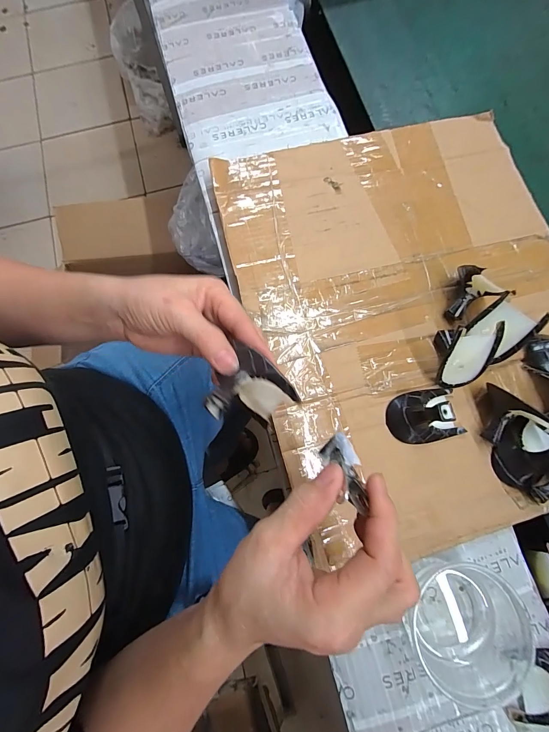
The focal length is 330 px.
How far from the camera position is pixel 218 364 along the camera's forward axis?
23.3 cm

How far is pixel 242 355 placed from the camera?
242 millimetres

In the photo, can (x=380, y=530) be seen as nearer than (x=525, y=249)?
Yes

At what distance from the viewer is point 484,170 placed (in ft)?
1.346

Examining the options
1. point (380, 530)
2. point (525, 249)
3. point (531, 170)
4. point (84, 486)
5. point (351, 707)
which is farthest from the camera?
point (531, 170)

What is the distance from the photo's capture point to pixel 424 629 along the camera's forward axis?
0.283 meters

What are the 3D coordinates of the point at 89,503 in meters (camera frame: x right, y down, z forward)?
(-0.133, 0.099, 0.236)

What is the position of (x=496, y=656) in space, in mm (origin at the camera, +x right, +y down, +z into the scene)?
(191, 249, 283)

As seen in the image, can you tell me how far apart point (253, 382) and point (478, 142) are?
446 millimetres

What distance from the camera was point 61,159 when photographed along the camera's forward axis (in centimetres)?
157.3

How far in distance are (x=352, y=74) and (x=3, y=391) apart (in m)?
0.568

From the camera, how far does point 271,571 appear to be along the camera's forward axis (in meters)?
0.180

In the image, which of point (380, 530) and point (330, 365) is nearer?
point (380, 530)

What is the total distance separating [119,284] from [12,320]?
120 millimetres

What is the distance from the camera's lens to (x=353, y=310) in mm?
351

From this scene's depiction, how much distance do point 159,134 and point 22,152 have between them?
66.7cm

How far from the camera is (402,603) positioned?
188mm

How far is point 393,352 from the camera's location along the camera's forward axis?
1.118ft

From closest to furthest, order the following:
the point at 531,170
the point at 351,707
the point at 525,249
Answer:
the point at 351,707 < the point at 525,249 < the point at 531,170

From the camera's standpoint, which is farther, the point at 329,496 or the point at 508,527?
the point at 508,527

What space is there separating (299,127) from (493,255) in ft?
0.944

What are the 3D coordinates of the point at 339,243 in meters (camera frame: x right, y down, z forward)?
(0.073, -0.139, 0.373)

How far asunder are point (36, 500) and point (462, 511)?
1.107ft
